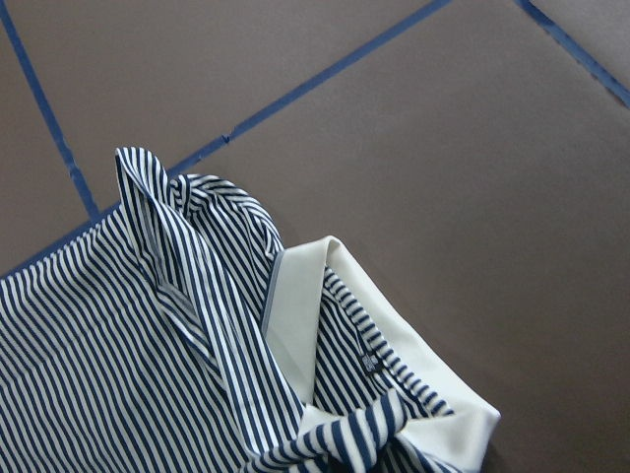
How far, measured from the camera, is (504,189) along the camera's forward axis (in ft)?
1.081

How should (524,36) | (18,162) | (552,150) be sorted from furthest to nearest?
1. (18,162)
2. (524,36)
3. (552,150)

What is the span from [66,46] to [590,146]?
475 mm

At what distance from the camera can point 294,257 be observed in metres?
0.323

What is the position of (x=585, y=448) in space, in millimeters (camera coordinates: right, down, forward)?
(161, 128, 271)

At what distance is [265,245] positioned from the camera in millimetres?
332

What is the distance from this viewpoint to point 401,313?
314mm

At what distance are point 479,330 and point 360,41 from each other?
25.5 centimetres

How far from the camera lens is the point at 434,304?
0.312 meters

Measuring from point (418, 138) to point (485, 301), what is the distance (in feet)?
0.435

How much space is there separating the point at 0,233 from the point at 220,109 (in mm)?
217

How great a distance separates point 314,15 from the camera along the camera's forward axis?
40.7 cm

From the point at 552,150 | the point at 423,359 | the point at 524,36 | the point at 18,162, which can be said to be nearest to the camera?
the point at 423,359

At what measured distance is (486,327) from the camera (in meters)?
0.302

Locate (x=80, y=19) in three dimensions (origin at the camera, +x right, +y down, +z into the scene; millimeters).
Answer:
(-237, -217, 456)

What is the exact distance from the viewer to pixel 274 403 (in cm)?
29.0

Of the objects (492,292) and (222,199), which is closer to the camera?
(492,292)

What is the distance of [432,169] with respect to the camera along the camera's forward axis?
343mm

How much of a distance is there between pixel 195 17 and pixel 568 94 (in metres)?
0.332

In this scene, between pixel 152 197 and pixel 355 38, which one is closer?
pixel 152 197

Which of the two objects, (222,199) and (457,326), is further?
(222,199)

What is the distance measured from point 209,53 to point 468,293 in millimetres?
305

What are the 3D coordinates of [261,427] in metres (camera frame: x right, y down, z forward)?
(-0.034, 0.120, 0.284)
